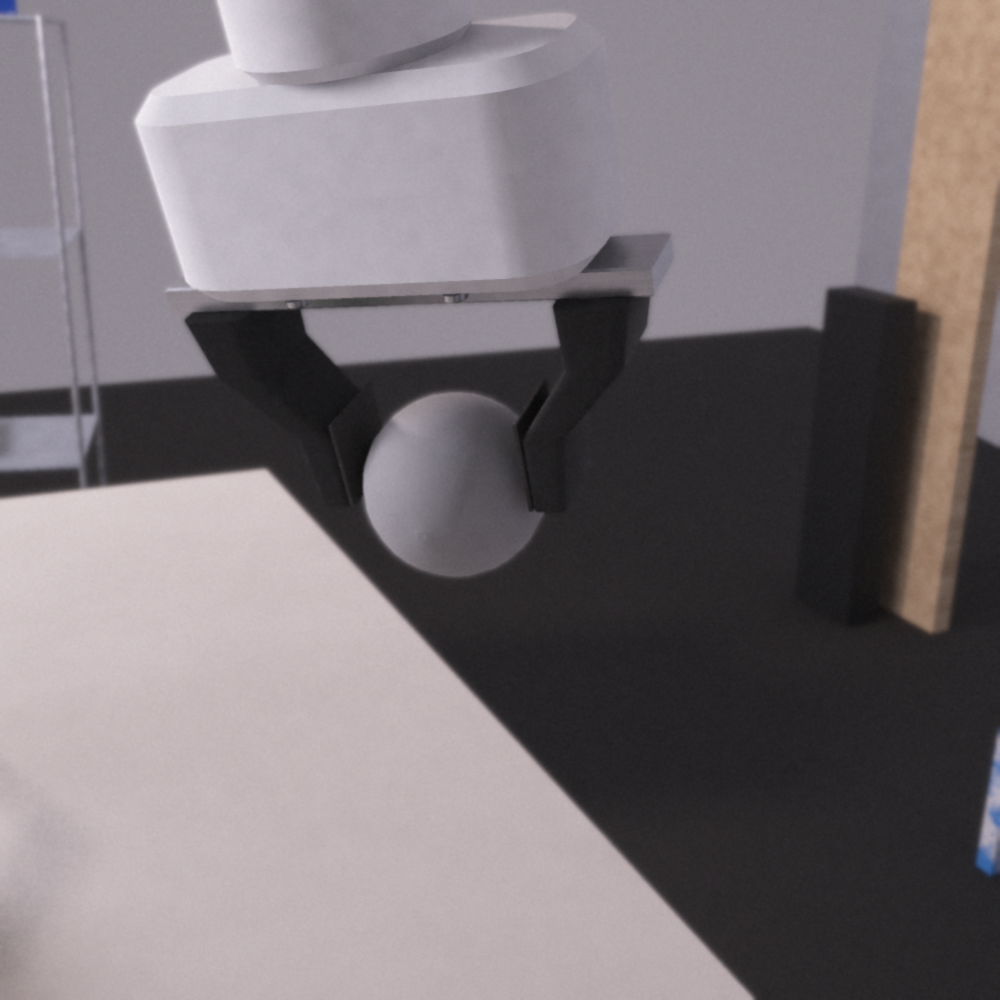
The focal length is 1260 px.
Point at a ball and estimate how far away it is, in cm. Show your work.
Location: (449, 485)
Edge pixels: (425, 397), (471, 575)
Span in the image = √((471 - 425)² + (575 - 397)²) = 184 px
Actual span ≈ 4.0 cm
Depth = focal length · actual span / span in the image = 1260 · 4.0 / 184 = 27.4 cm
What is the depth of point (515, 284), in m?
0.229
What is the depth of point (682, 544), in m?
3.316
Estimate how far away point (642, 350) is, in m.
5.537
